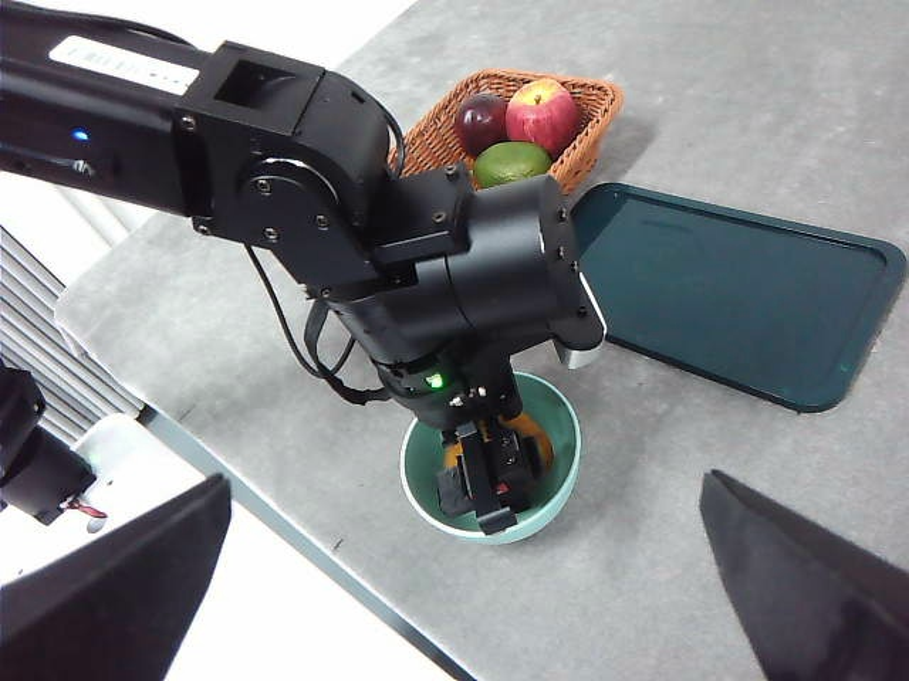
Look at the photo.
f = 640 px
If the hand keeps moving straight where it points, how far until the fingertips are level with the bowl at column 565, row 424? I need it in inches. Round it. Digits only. 10
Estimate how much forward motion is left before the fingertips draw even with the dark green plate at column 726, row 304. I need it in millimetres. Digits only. 360
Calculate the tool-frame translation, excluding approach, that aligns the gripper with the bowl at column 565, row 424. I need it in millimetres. 65 right and 131 down
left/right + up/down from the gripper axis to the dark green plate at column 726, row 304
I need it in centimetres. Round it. 20 right and 8 down
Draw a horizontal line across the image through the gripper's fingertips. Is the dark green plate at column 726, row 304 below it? no
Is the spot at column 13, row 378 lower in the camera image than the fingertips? no
